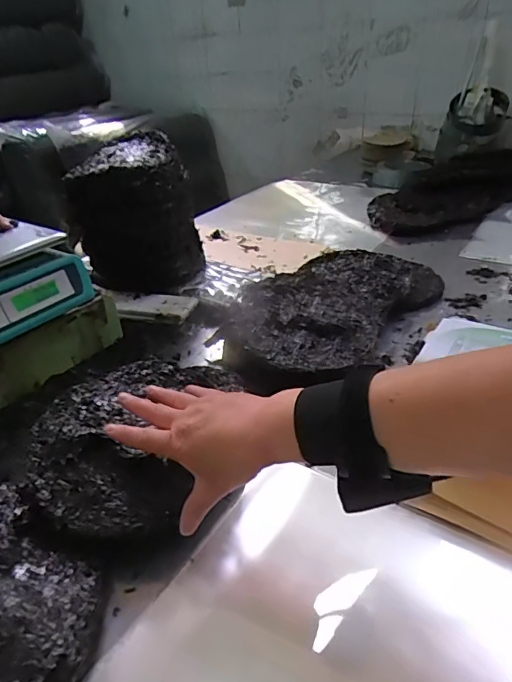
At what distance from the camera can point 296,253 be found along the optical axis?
1027 millimetres

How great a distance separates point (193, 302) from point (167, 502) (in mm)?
453

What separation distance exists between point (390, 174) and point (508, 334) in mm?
864

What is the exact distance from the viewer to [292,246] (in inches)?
41.75

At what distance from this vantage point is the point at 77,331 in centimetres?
70.4

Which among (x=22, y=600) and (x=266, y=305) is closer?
(x=22, y=600)

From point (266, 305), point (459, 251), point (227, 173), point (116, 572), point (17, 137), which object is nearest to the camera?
point (116, 572)

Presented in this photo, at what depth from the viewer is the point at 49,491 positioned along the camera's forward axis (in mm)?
436

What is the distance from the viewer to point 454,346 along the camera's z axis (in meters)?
0.645

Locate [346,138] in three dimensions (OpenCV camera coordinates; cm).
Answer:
(39.7, -88.8, 205.3)

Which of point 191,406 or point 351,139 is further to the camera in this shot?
point 351,139

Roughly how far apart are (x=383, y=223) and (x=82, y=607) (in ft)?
3.350

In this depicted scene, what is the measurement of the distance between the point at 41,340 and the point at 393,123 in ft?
5.557

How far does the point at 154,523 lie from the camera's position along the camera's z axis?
419mm

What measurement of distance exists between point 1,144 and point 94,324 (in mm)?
1667

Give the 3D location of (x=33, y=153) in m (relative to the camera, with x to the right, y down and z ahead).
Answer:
(-0.899, -0.758, 1.895)

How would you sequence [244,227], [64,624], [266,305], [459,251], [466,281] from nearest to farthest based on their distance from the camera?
[64,624]
[266,305]
[466,281]
[459,251]
[244,227]

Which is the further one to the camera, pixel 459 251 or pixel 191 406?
pixel 459 251

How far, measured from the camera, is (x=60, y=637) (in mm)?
350

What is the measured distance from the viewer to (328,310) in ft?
2.174

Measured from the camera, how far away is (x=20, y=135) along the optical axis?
1964 mm

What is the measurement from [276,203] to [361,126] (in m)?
0.917

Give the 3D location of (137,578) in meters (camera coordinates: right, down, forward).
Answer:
(-0.103, 0.208, 0.410)
